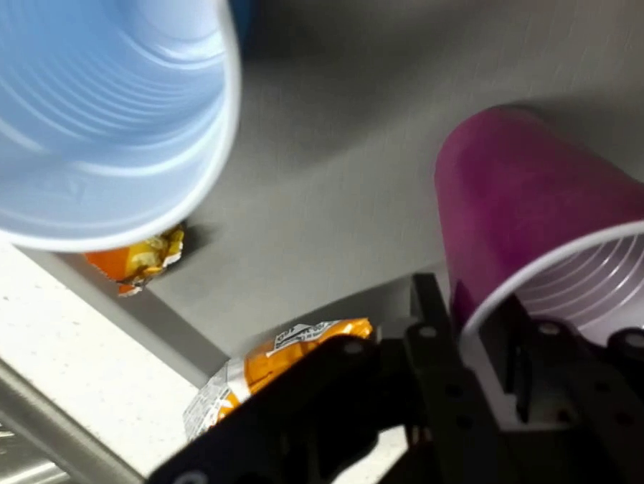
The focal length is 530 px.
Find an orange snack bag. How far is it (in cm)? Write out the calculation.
Pixel: (247, 374)
Edges: (184, 415), (348, 319)
Apparent size = √((348 − 184)² + (415 − 319)²) = 190 px
Actual size ≈ 9.3 cm
Depth = focal length × actual size / apparent size = 530 × 9.3 / 190 = 25.9 cm
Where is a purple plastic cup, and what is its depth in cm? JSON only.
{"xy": [565, 235], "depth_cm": 12.1}
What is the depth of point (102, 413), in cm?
32.5
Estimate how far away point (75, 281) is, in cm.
27.1
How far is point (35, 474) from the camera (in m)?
0.544
